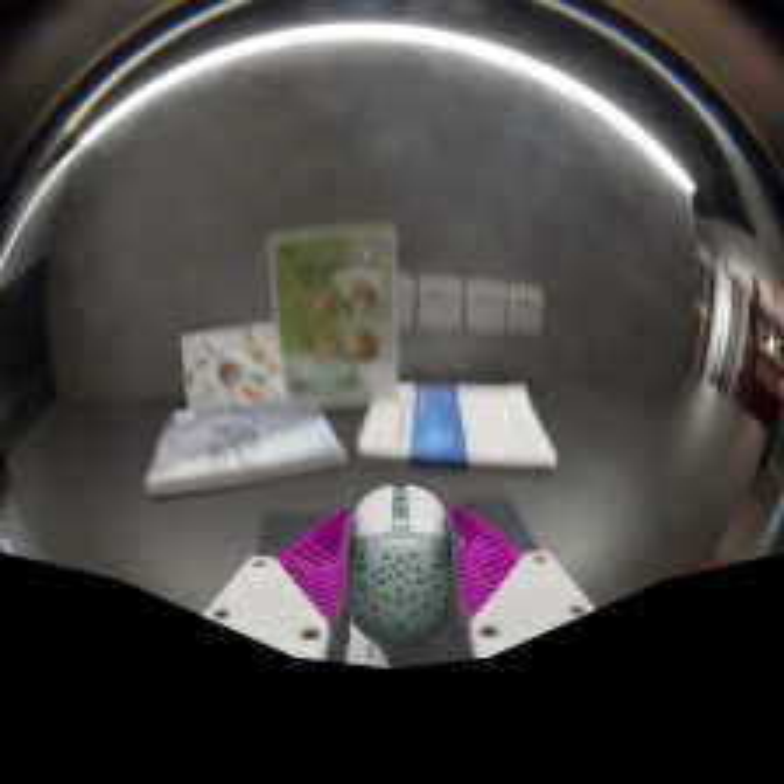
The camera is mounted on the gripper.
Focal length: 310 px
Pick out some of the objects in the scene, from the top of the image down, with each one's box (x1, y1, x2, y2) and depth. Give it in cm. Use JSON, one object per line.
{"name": "green framed picture", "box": [270, 224, 399, 406], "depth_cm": 49.1}
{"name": "white wall socket", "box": [399, 273, 416, 329], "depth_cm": 58.6}
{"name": "white wall socket", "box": [420, 276, 466, 329], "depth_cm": 59.6}
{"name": "white wall socket", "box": [466, 280, 508, 332], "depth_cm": 61.2}
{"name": "white wall socket", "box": [508, 284, 546, 336], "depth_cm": 63.3}
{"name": "white illustrated card", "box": [182, 322, 287, 410], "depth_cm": 55.5}
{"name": "white book", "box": [357, 385, 556, 469], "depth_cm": 49.5}
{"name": "white book", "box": [147, 402, 346, 497], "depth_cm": 40.4}

